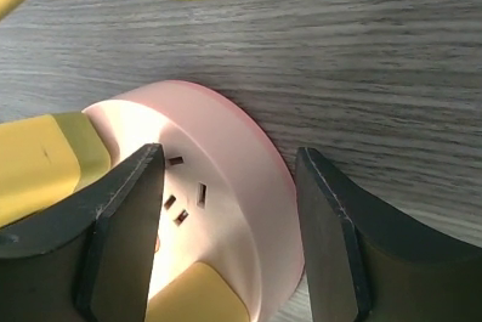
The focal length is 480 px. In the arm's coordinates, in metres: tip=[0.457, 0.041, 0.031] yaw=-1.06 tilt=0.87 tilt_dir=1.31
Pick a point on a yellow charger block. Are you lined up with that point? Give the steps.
Yellow charger block: pixel (3, 171)
Where the gripper would land, going straight down: (229, 155)
Gap right in the picture ≈ -0.041 m
Gap up in the picture ≈ 0.000 m
Picture right, in the arm's axes = (cos(yaw), sin(yaw)) = (cos(-1.06), sin(-1.06)) = (0.489, -0.872)
Picture up, in the arm's axes = (-sin(yaw), cos(yaw)) = (0.872, 0.489)
Move = gap right * picture right + gap up * picture up = -0.041 * (0.489, -0.872) + 0.000 * (0.872, 0.489) = (-0.020, 0.036) m
Goal = tip + move = (0.457, 0.041) + (-0.020, 0.036) = (0.437, 0.077) m
Length of the move = sqrt((-0.020)^2 + 0.036^2) = 0.041 m
Lined up (within 0.02 m)? 0.041 >= 0.02, so no
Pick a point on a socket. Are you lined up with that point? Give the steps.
Socket: pixel (230, 216)
Where the gripper would land, going straight down: (229, 155)
Gap right in the picture ≈ 0.010 m
Gap up in the picture ≈ -0.013 m
Picture right, in the arm's axes = (cos(yaw), sin(yaw)) = (cos(-1.06), sin(-1.06)) = (0.489, -0.872)
Picture up, in the arm's axes = (-sin(yaw), cos(yaw)) = (0.872, 0.489)
Move = gap right * picture right + gap up * picture up = 0.010 * (0.489, -0.872) + (-0.013) * (0.872, 0.489) = (-0.006, -0.015) m
Goal = tip + move = (0.457, 0.041) + (-0.006, -0.015) = (0.451, 0.026) m
Length of the move = sqrt((-0.006)^2 + (-0.015)^2) = 0.016 m
Lined up (within 0.02 m)? 0.016 < 0.02, so yes
